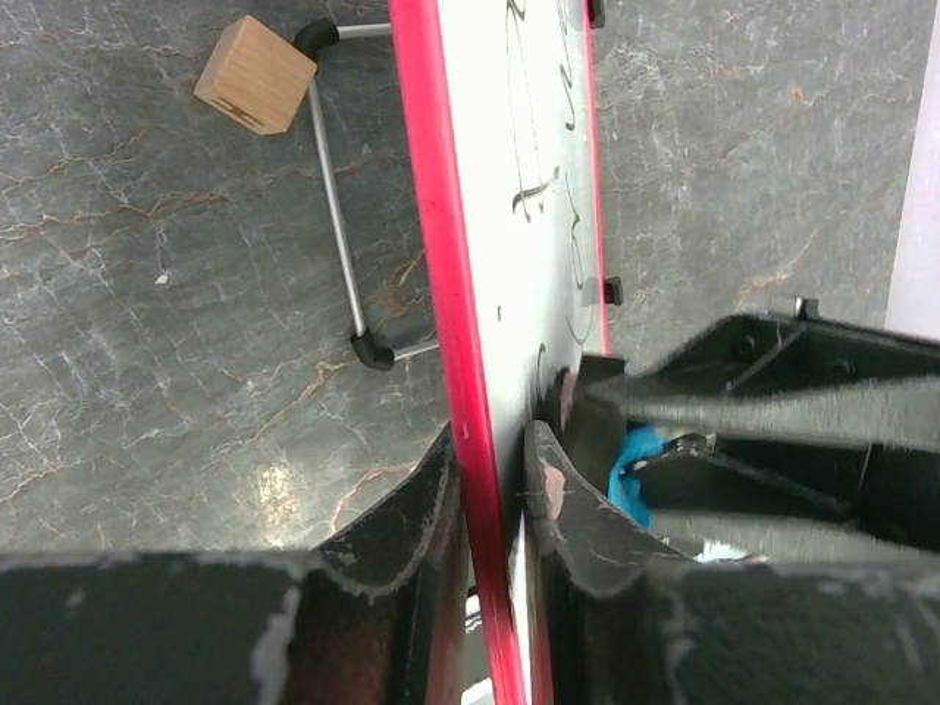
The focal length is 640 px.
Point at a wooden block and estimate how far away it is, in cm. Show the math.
Pixel: (257, 74)
Edge pixels: (232, 116), (281, 38)
Size in pixels = √((281 − 232)² + (116 − 38)²) = 92 px
Physical size ≈ 3.5 cm
Depth = focal length × physical size ÷ size in pixels = 640 × 3.5 ÷ 92 = 24.3 cm
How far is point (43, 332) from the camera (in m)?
0.233
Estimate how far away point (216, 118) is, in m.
0.253
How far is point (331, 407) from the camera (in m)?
0.312
